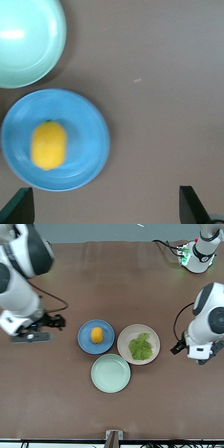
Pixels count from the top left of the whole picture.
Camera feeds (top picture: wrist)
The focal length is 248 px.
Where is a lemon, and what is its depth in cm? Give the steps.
Position in the image: (48, 145)
Edge pixels: (48, 121), (48, 170)
Apparent size = 170 - 121 = 49 px
True size: about 8.5 cm
Distance = focal length * true size / apparent size = 248 * 8.5 / 49 = 43.0 cm
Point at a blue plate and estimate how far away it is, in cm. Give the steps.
Position in the image: (85, 132)
Edge pixels: (0, 140), (109, 140)
Apparent size = 109 - 0 = 109 px
True size: about 20.3 cm
Distance = focal length * true size / apparent size = 248 * 20.3 / 109 = 46.2 cm
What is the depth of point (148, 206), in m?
0.503
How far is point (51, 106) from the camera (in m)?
0.461
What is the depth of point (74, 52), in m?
0.450
